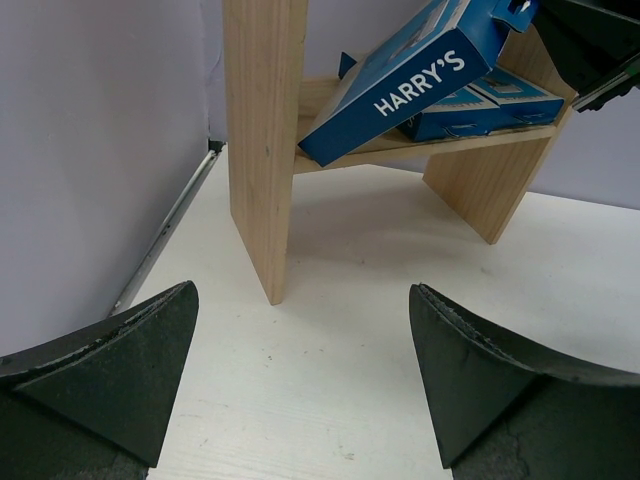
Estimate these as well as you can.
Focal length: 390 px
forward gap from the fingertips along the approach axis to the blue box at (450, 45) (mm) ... 155
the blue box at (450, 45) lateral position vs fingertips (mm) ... right 80
